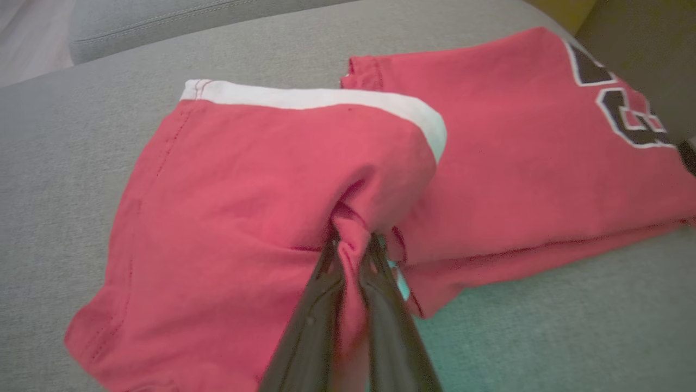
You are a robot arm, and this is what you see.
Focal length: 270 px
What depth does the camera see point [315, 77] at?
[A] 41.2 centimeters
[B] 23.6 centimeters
B
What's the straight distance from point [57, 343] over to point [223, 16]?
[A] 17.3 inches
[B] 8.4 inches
A
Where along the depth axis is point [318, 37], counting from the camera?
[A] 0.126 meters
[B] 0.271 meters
B
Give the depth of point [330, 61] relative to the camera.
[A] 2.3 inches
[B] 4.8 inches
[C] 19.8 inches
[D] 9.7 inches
D
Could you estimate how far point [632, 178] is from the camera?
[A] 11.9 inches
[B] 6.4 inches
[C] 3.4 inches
B
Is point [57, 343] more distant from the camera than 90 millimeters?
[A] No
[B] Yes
B
